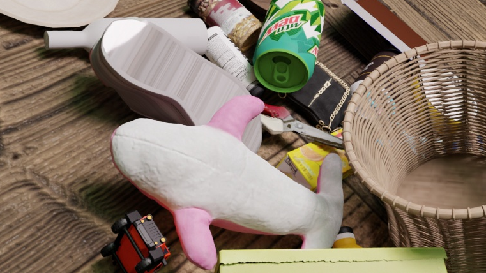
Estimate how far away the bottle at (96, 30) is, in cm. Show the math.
Opposite edges: (44, 32), (208, 36)
Actual span: about 20.6 cm
Span in pixels = sqrt((208 - 44)^2 + (36 - 32)^2) = 164 px
Focal length: about 590 px
Distance = focal length * actual span / span in pixels = 590 * 20.6 / 164 = 74.1 cm
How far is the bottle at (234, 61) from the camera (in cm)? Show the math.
Opposite edges: (207, 29), (263, 94)
Actual span: about 11.8 cm
Span in pixels = sqrt((263 - 207)^2 + (94 - 29)^2) = 86 px
Distance = focal length * actual span / span in pixels = 590 * 11.8 / 86 = 81.0 cm
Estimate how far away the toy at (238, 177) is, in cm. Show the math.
Opposite edges: (112, 161), (341, 161)
Actual span: about 24.7 cm
Span in pixels = 341 - 112 = 229 px
Distance = focal length * actual span / span in pixels = 590 * 24.7 / 229 = 63.6 cm
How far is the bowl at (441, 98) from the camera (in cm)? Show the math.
Opposite edges: (421, 63), (465, 130)
Actual span: about 13.1 cm
Span in pixels = sqrt((465 - 421)^2 + (130 - 63)^2) = 80 px
Distance = focal length * actual span / span in pixels = 590 * 13.1 / 80 = 96.6 cm
